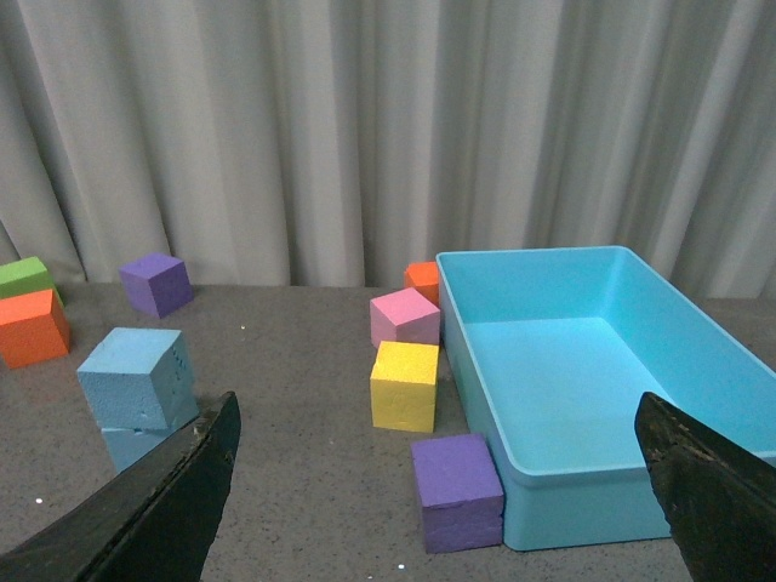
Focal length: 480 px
Does the cube at pixel <456, 478> appear on the left or right relative to the tool tip?
Answer: right
In the gripper's frame, what's the up/down move from the current aim to the cube at pixel <456, 478>?
Answer: down 22cm
How far ahead along the tool axis is the cube at pixel <456, 478> from the TCP?
Answer: around 16cm
